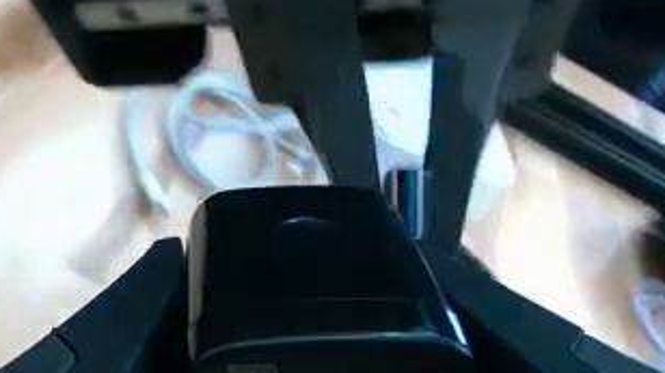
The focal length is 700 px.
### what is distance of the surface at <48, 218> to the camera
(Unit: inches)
Maybe 11.6 in.

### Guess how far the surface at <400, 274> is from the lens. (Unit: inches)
The depth is 3.3 in.

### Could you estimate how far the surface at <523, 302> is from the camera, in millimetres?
Close to 87 mm.

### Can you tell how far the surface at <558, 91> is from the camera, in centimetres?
Around 59.7 cm.

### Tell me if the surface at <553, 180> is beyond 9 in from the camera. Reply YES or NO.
YES

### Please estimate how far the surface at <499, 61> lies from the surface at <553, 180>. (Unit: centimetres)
Approximately 39.9 cm.

